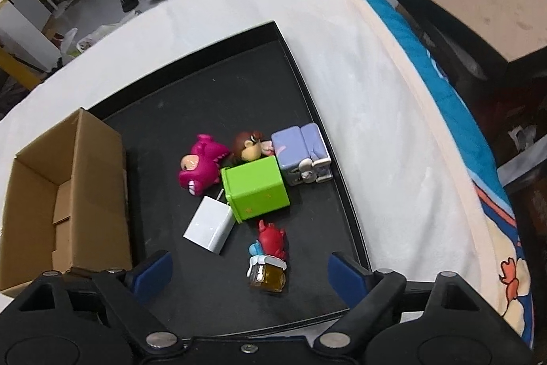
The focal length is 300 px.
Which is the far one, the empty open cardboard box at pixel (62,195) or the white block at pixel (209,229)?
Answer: empty open cardboard box
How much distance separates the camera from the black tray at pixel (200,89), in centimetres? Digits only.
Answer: 38.2
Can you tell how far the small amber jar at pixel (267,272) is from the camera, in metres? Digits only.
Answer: 0.236
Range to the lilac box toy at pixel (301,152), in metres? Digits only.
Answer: 0.251
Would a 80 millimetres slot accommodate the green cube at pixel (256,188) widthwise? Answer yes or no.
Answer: yes
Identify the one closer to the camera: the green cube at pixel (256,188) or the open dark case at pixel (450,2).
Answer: green cube
